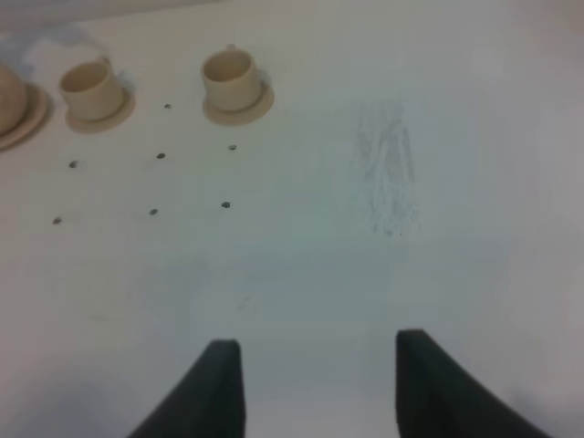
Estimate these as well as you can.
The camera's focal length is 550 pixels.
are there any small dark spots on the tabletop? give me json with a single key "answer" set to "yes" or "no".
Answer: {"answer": "yes"}
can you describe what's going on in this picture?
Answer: a camera looks down on a pale, mostly empty tabletop, with two dark gripper fingers poking in from the bottom edge. along the upper left are beige cups on matching saucers, with a rounder beige item partly cut off at the left edge. a handful of small dark spots sit on the surface below the cups.
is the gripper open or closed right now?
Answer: the gripper is open.
Tell me if the cups at (x=91, y=89) is nearer to the camera than 26 centimetres.
Answer: Nope.
